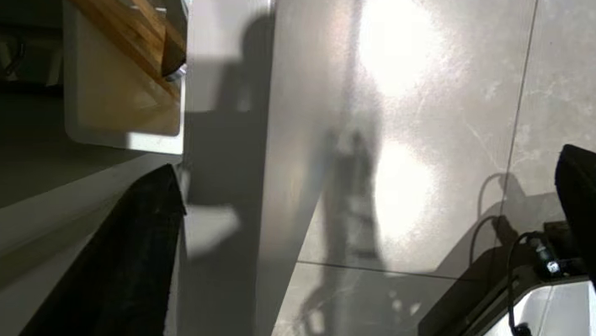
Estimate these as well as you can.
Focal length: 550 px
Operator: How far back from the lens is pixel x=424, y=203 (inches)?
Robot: 36.1 inches.
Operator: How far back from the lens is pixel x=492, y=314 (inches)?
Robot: 26.9 inches.
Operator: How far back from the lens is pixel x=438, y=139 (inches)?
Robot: 35.2 inches.
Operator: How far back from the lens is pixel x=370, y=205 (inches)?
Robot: 36.7 inches.
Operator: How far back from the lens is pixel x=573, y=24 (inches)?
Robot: 32.9 inches.
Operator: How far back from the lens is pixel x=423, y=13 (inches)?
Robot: 34.0 inches.
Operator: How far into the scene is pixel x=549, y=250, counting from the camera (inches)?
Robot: 27.0 inches.
